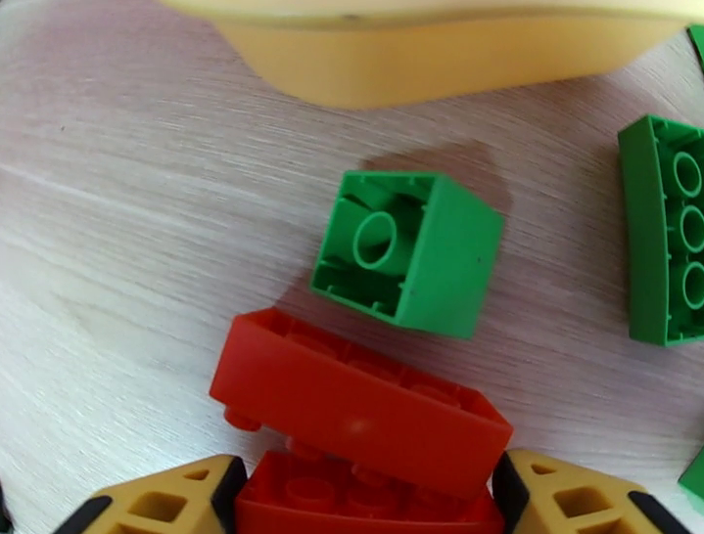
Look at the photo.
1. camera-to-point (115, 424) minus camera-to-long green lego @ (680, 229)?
3.1 cm
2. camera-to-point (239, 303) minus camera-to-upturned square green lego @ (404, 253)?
2.6 cm
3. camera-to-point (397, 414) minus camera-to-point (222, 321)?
-3.5 cm
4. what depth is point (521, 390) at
10.6 cm
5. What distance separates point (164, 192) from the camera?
11.5 cm
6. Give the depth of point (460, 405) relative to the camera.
9.7 cm
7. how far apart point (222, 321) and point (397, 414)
5.9 cm
